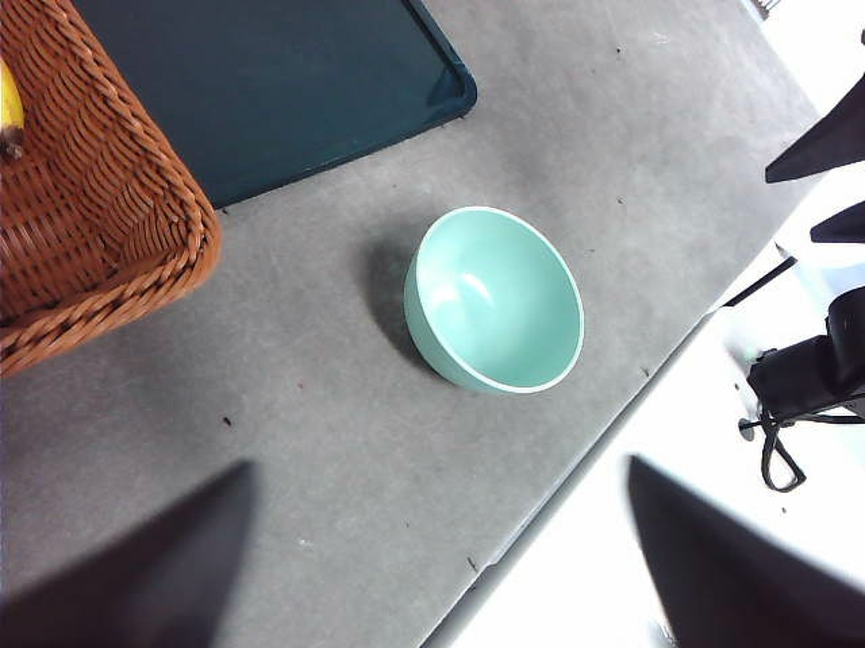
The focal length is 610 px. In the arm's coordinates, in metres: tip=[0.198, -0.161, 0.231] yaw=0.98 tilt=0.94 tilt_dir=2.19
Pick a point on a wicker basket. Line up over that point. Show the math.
Wicker basket: at (110, 228)
Spot straight below the gripper: (247, 579)
Offset right in the picture: about -0.094 m
Offset up in the picture: about 0.150 m
Picture right, in the arm's axes = (cos(yaw), sin(yaw)) = (cos(0.98), sin(0.98)) = (0.557, 0.830)
Picture up, in the arm's axes = (-sin(yaw), cos(yaw)) = (-0.830, 0.557)
Move = offset right * picture right + offset up * picture up = -0.094 * (0.557, 0.830) + 0.150 * (-0.830, 0.557) = (-0.177, 0.006) m
Target = tip + move = (0.198, -0.161) + (-0.177, 0.006) = (0.021, -0.155) m
Distance to move = sqrt((-0.177)^2 + 0.006^2) = 0.177 m
Lined up to begin with (within 0.02 m)? 0.177 >= 0.02, so no
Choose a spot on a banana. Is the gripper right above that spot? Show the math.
Banana: at (14, 111)
Spot straight below the gripper: (247, 579)
Offset right in the picture: about -0.140 m
Offset up in the picture: about 0.178 m
Picture right, in the arm's axes = (cos(yaw), sin(yaw)) = (cos(0.98), sin(0.98)) = (0.557, 0.830)
Picture up, in the arm's axes = (-sin(yaw), cos(yaw)) = (-0.830, 0.557)
Move = offset right * picture right + offset up * picture up = -0.140 * (0.557, 0.830) + 0.178 * (-0.830, 0.557) = (-0.226, -0.017) m
Target = tip + move = (0.198, -0.161) + (-0.226, -0.017) = (-0.028, -0.178) m
Distance to move = sqrt((-0.226)^2 + (-0.017)^2) = 0.227 m
Lined up (within 0.02 m)? 0.227 >= 0.02, so no
